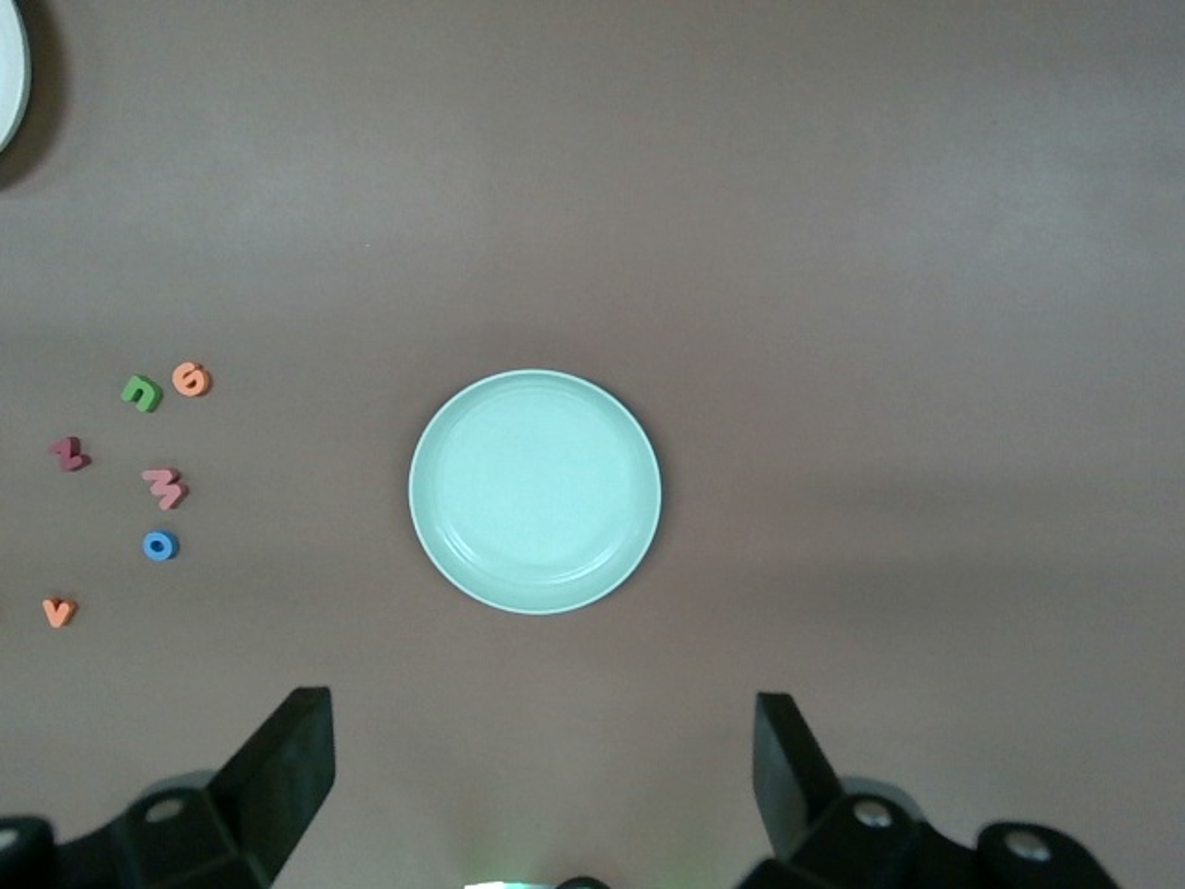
width check, the blue plate located at x=532, y=489 vs 50 cm: is it wider
Return a boolean.
Answer:
False
The blue plate located at x=532, y=489 — depth?
Answer:
The depth is 58.3 cm.
